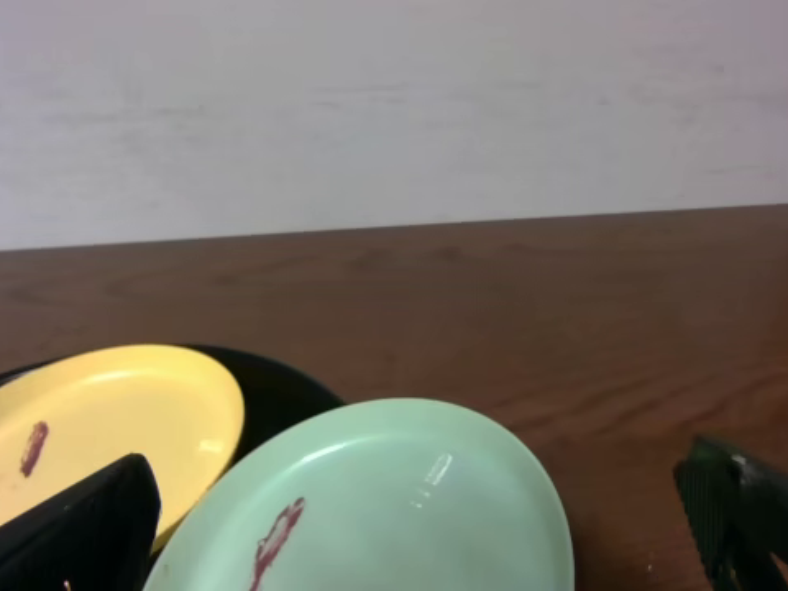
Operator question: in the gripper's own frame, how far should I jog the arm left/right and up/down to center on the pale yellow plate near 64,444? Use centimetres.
left by 20.9cm / down by 14.7cm
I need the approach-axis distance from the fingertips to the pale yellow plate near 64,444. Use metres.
approximately 0.182m
